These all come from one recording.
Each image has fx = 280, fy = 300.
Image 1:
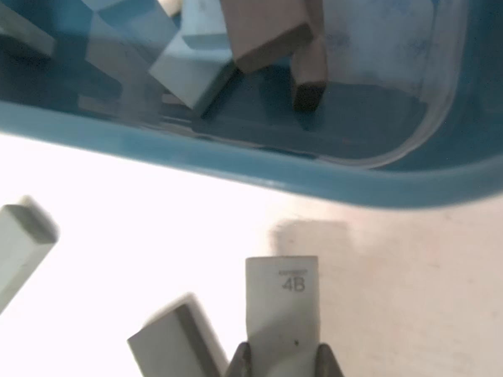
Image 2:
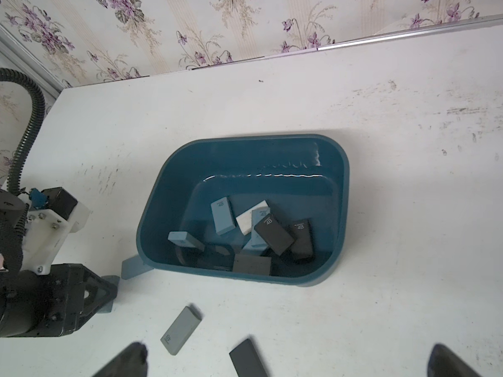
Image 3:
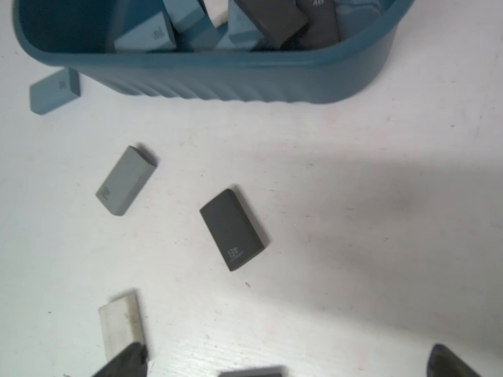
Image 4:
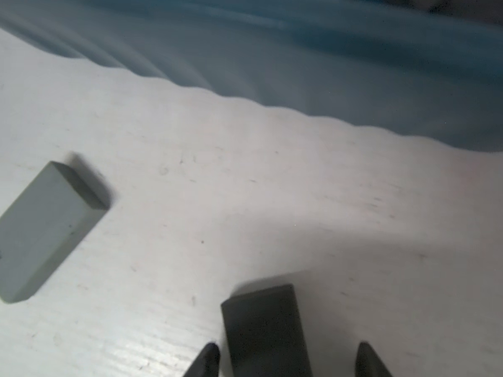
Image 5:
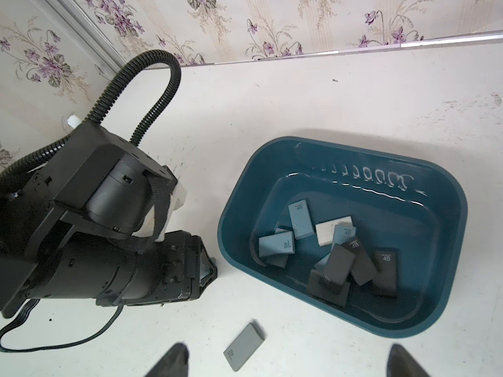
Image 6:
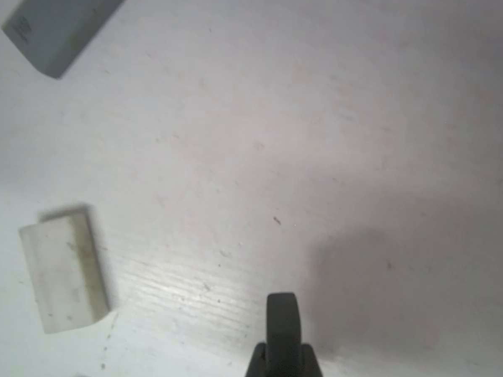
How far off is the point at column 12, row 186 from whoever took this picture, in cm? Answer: From the lens, the point at column 12, row 186 is about 14.0 centimeters away.
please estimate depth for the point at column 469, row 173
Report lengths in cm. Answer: The distance between the lens and the point at column 469, row 173 is 10.3 centimeters.
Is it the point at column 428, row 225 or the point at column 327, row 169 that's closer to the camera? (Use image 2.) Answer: Of the point at column 428, row 225 and the point at column 327, row 169, the one in front from the camera's view is the point at column 428, row 225.
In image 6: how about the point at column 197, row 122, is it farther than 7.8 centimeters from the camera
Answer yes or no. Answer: yes
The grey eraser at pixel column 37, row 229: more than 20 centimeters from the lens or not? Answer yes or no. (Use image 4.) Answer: no
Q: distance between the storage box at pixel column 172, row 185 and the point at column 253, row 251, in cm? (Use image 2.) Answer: The straight-line distance between the storage box at pixel column 172, row 185 and the point at column 253, row 251 is 14.2 centimeters.
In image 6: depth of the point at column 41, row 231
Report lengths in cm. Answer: The depth of the point at column 41, row 231 is 12.7 centimeters.
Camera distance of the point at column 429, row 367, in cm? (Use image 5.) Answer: Looking through the camera, the point at column 429, row 367 is about 24.6 centimeters away.
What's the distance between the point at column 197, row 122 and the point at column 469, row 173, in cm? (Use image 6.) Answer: The distance separating the point at column 197, row 122 and the point at column 469, row 173 is roughly 11.2 centimeters.
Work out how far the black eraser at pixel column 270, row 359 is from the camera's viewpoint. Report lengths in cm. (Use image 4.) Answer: The camera sees the black eraser at pixel column 270, row 359 at a depth of 8.9 centimeters.
